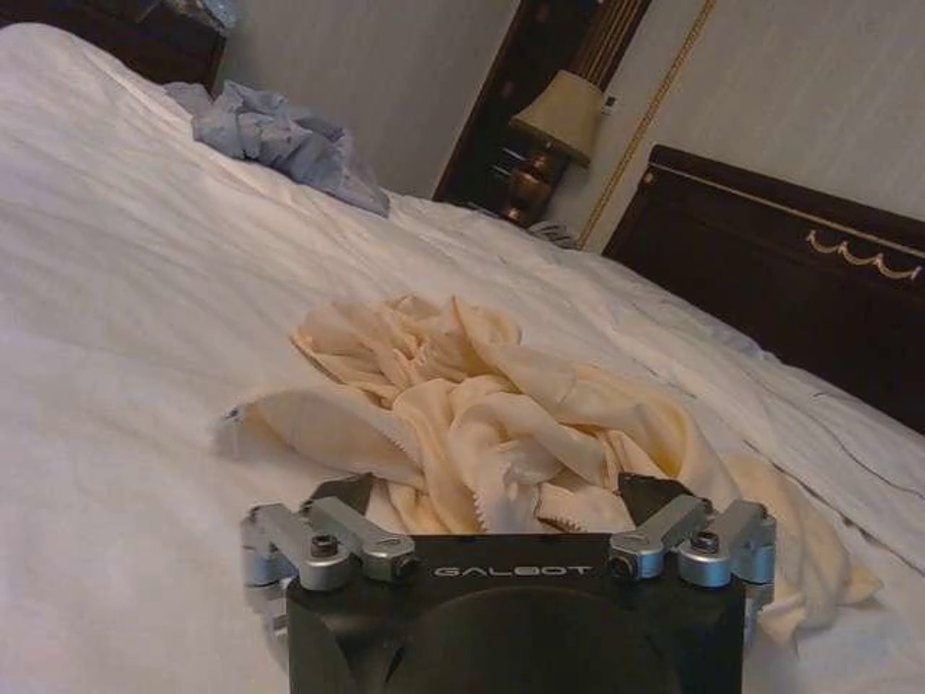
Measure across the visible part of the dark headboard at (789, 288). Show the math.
Actual size ≈ 51.9 cm
Endpoints: (761, 343), (836, 198)
Size in pixels = sqrt((836 - 761)^2 + (343 - 198)^2) = 163 px
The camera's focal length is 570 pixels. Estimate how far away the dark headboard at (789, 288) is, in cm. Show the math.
Depth = focal length * actual size / size in pixels = 570 * 51.9 / 163 = 181.5 cm
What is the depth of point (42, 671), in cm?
16.1
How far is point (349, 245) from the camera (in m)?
0.768
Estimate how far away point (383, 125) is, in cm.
362.9
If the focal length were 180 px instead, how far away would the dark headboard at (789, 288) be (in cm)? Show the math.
Depth = focal length * actual size / size in pixels = 180 * 51.9 / 163 = 57.3 cm
